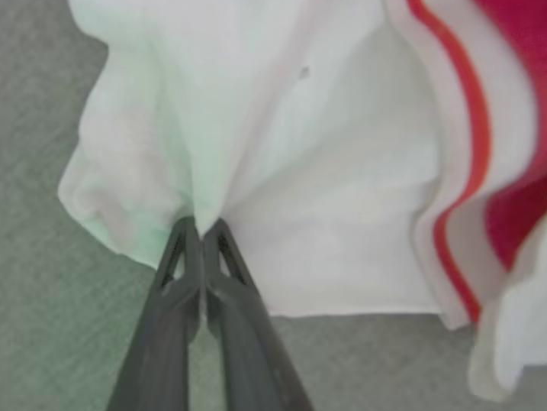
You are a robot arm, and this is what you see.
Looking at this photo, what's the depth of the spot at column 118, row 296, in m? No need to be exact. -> 0.11 m
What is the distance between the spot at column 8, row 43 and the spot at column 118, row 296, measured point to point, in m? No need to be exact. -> 0.08 m
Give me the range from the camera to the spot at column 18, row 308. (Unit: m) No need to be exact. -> 0.11 m
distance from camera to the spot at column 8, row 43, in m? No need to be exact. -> 0.09 m
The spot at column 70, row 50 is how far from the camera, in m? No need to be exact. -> 0.09 m
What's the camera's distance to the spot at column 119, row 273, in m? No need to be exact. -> 0.11 m
